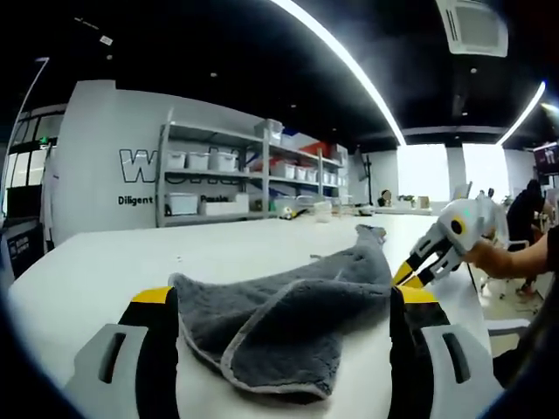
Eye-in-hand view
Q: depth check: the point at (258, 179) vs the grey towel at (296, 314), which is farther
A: the point at (258, 179)
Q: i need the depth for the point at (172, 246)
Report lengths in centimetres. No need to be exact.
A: roughly 52 centimetres
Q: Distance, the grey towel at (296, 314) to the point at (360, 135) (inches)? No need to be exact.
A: roughly 212 inches
